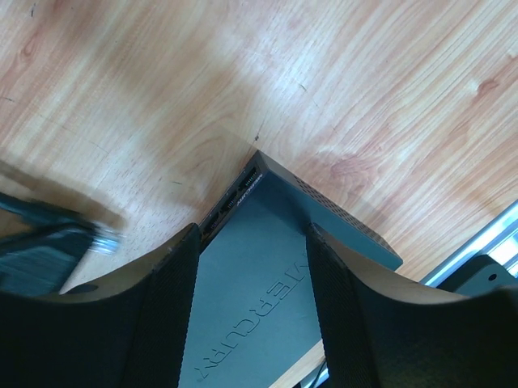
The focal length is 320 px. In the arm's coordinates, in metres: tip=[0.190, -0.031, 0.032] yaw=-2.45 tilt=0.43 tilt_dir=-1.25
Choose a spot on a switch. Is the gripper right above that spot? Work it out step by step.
Switch: pixel (267, 307)
Where the gripper would land: (253, 235)
Gap right in the image ≈ 0.007 m
Gap up in the image ≈ -0.048 m
Image right, in the arm's axes = (cos(yaw), sin(yaw)) = (cos(-2.45), sin(-2.45)) = (-0.770, -0.638)
Image up, in the arm's axes = (-sin(yaw), cos(yaw)) = (0.638, -0.770)
Move = gap right · image right + gap up · image up = 0.007 · (-0.770, -0.638) + (-0.048) · (0.638, -0.770) = (-0.036, 0.032) m
Target = tip + move = (0.190, -0.031) + (-0.036, 0.032) = (0.154, 0.001) m
Length of the move = √((-0.036)² + 0.032²) = 0.048 m
Lined up (within 0.02 m)? 0.048 ≥ 0.02, so no
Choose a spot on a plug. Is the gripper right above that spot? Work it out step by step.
Plug: pixel (104, 239)
Where the gripper would land: (253, 235)
Gap right in the image ≈ -0.074 m
Gap up in the image ≈ -0.008 m
Image right, in the arm's axes = (cos(yaw), sin(yaw)) = (cos(-2.45), sin(-2.45)) = (-0.770, -0.638)
Image up, in the arm's axes = (-sin(yaw), cos(yaw)) = (0.638, -0.770)
Move = gap right · image right + gap up · image up = -0.074 · (-0.770, -0.638) + (-0.008) · (0.638, -0.770) = (0.052, 0.053) m
Target = tip + move = (0.190, -0.031) + (0.052, 0.053) = (0.242, 0.022) m
Length of the move = √(0.052² + 0.053²) = 0.074 m
Lined up (within 0.02 m)? 0.074 ≥ 0.02, so no
